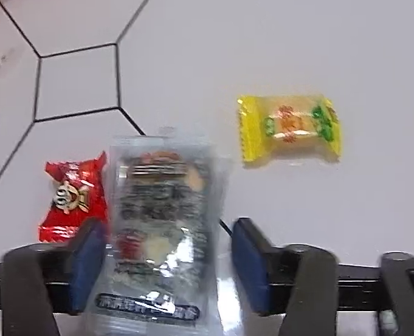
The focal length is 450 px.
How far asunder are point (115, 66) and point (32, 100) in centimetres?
4.7

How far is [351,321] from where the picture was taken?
0.159 metres

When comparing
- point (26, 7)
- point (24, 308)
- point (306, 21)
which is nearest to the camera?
point (24, 308)

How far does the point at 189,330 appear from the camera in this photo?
14.8 centimetres

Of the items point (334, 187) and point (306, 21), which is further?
point (306, 21)

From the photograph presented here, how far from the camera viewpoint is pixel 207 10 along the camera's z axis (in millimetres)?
249

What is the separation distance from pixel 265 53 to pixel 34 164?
0.129 metres

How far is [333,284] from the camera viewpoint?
8.4 cm

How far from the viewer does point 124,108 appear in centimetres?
21.8

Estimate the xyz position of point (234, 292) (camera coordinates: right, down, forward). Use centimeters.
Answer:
(1.1, 4.8, 17.3)

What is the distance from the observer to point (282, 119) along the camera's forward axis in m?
0.194

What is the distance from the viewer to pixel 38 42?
0.245m

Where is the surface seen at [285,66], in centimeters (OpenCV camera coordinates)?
(4.1, -5.1, 22.5)

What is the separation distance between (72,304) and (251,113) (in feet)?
0.431

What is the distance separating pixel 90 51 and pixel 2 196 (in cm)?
9.4

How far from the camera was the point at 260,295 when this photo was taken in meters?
0.098

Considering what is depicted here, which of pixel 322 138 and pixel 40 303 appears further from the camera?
pixel 322 138
